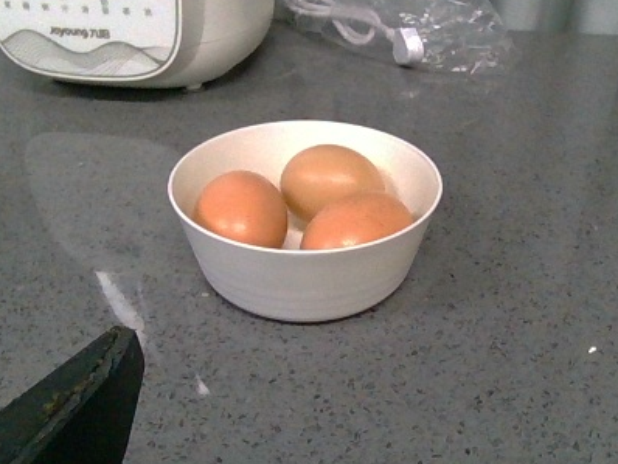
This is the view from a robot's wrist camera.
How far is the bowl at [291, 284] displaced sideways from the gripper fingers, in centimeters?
left by 2.4 centimeters
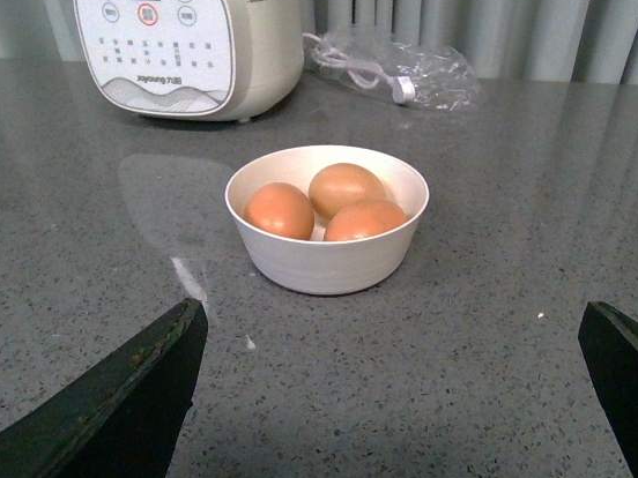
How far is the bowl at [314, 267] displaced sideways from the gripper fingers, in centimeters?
left by 2.5 centimeters
